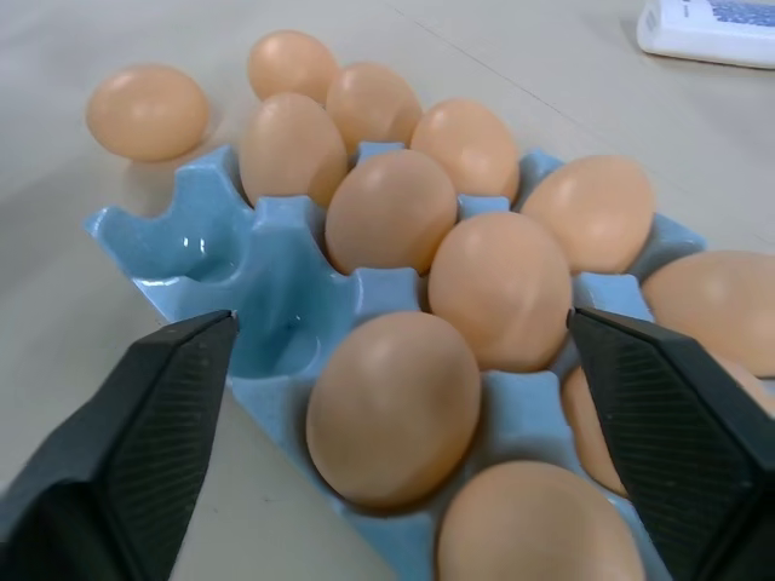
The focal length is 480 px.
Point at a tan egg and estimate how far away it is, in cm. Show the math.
Pixel: (147, 114)
Opposite edges: (147, 64), (147, 160)
Apparent span = 160 − 64 = 96 px
Real span ≈ 4.3 cm
Distance = focal length × real span / apparent span = 480 × 4.3 / 96 = 21.5 cm
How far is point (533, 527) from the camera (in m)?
0.09
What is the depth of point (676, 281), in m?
0.15
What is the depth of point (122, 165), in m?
0.24
